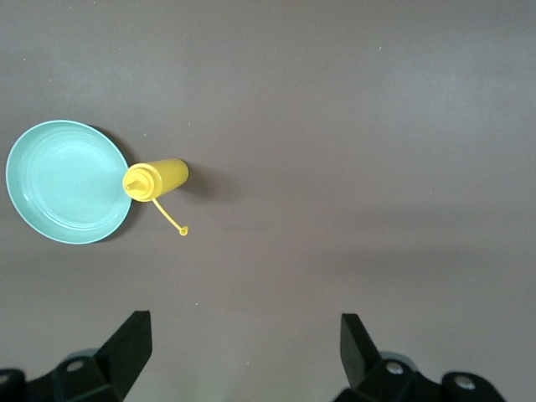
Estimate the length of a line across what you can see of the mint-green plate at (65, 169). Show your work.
Real span ≈ 19.6 cm
Opposite edges: (60, 120), (75, 243)
Apparent span = sqrt((75 - 60)^2 + (243 - 120)^2) = 124 px
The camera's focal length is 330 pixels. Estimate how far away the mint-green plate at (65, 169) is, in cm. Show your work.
Distance from the camera = focal length * real span / apparent span = 330 * 19.6 / 124 = 52.2 cm
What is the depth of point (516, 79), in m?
0.497
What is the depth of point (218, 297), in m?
0.574
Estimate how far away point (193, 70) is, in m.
0.497
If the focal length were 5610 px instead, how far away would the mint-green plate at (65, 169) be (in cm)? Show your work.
Distance from the camera = focal length * real span / apparent span = 5610 * 19.6 / 124 = 886.7 cm
